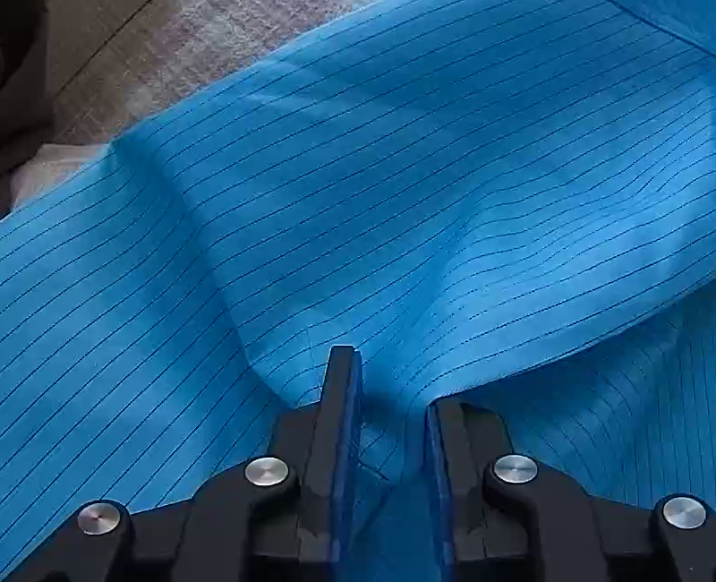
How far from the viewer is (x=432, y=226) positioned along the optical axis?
0.120 meters

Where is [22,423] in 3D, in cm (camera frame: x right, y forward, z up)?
(-6.9, 9.7, -3.0)

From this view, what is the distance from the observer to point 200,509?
64 millimetres

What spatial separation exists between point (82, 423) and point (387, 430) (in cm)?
6.3

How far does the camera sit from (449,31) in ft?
0.373

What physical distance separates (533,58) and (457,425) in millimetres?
88

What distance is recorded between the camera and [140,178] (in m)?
0.114

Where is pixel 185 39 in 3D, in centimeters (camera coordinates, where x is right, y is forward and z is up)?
(-7.2, 20.0, 10.0)

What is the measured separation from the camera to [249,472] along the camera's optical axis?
72mm

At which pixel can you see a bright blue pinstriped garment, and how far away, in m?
(485, 167), 0.121 m

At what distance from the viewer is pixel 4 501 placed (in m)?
0.090

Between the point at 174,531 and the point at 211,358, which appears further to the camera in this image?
the point at 211,358

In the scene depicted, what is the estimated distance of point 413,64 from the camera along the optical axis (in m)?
0.115

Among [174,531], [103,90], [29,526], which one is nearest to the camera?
[174,531]

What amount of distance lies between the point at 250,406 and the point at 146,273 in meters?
0.037

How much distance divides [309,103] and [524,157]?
0.051 m

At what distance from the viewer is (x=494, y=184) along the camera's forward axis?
0.121 metres
